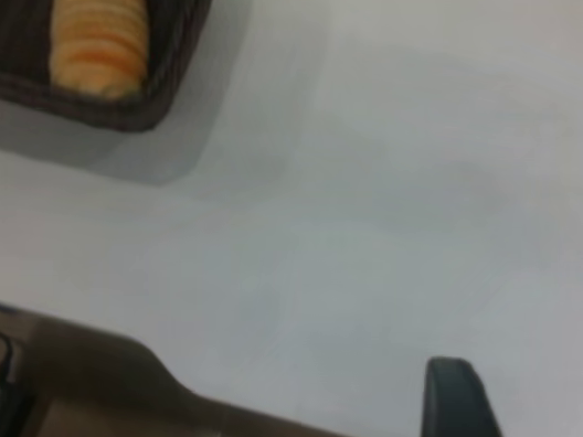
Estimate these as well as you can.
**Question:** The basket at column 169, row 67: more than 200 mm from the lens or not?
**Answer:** Yes.

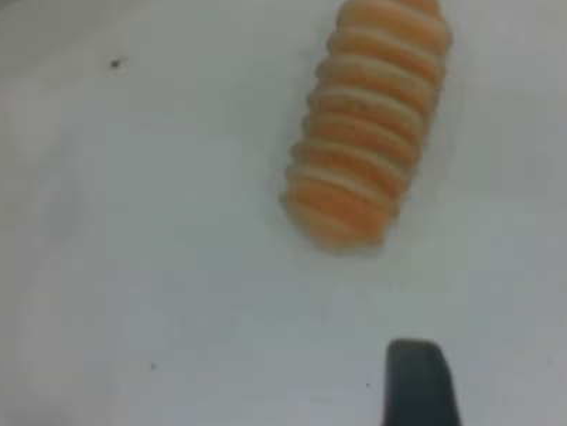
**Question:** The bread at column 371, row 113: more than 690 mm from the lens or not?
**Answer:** No.

